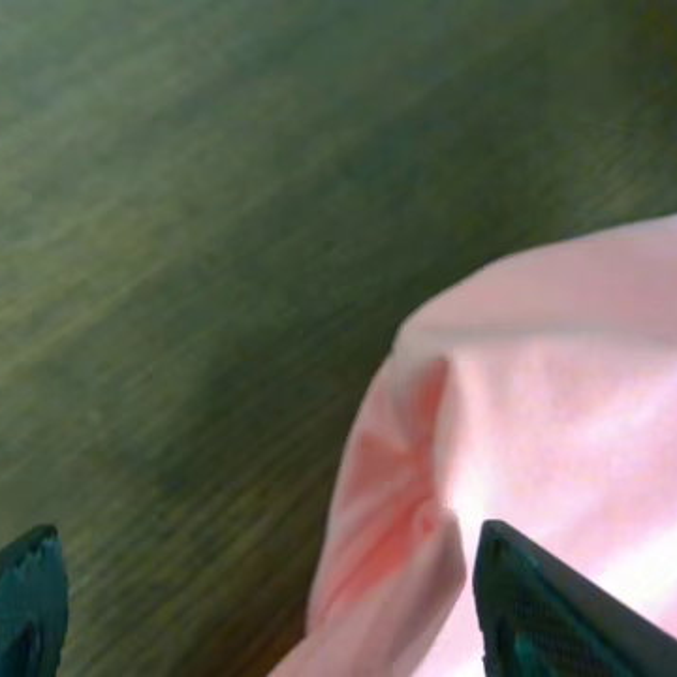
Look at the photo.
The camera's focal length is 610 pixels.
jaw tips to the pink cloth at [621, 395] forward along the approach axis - 4.0 centimetres
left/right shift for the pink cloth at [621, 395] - right: 7.5 centimetres
